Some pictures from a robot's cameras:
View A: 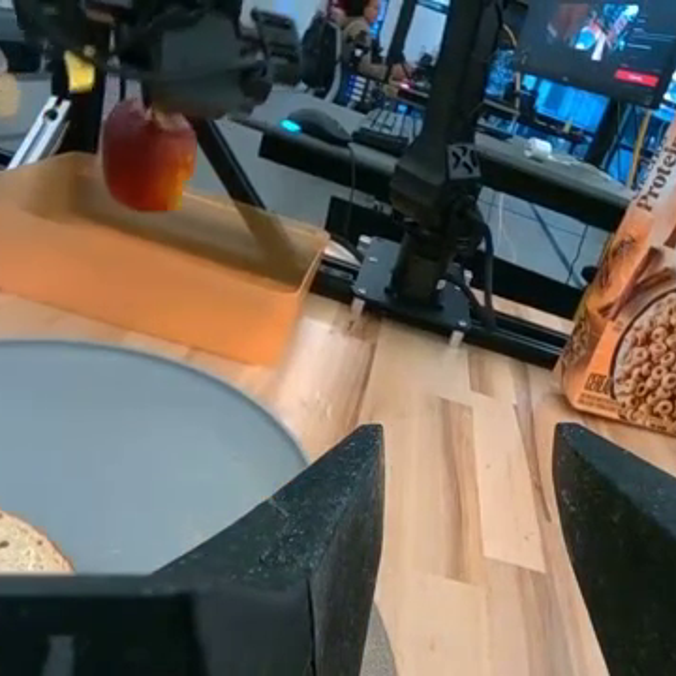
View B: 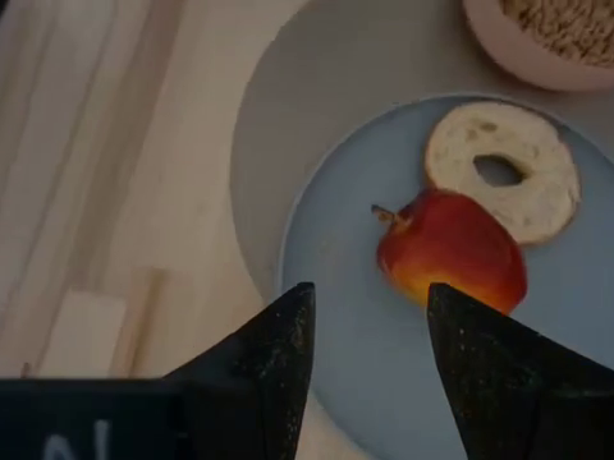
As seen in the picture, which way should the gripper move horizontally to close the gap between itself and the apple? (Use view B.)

Right.

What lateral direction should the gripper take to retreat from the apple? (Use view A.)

Right.

